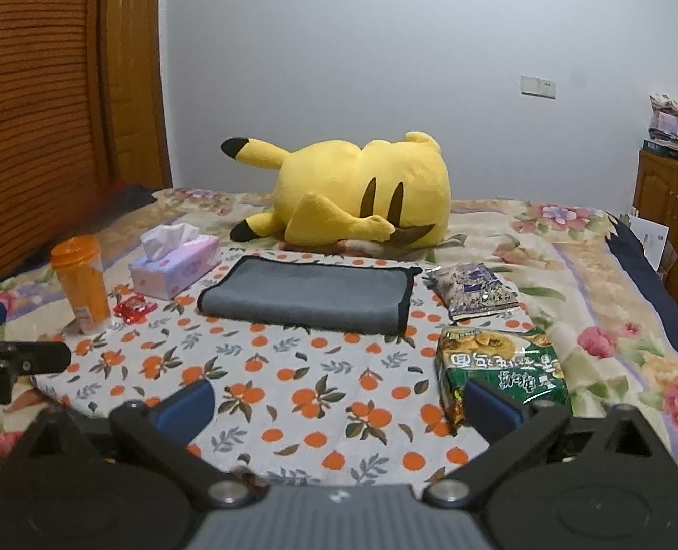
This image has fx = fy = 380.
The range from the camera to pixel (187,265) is 0.61 metres.
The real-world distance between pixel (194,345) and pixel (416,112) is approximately 1.57 metres.
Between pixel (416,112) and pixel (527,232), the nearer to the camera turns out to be pixel (527,232).
